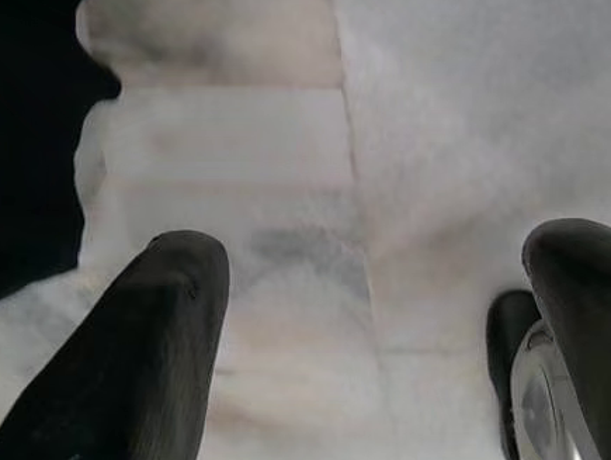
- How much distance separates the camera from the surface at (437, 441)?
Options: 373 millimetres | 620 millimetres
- 620 millimetres
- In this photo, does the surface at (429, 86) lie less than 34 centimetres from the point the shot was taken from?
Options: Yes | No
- No
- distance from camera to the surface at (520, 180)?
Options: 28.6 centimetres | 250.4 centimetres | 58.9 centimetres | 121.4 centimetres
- 58.9 centimetres
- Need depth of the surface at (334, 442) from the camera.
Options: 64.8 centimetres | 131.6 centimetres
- 64.8 centimetres
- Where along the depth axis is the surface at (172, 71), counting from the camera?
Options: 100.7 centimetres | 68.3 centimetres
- 68.3 centimetres
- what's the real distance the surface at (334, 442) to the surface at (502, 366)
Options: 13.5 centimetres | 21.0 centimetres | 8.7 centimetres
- 21.0 centimetres
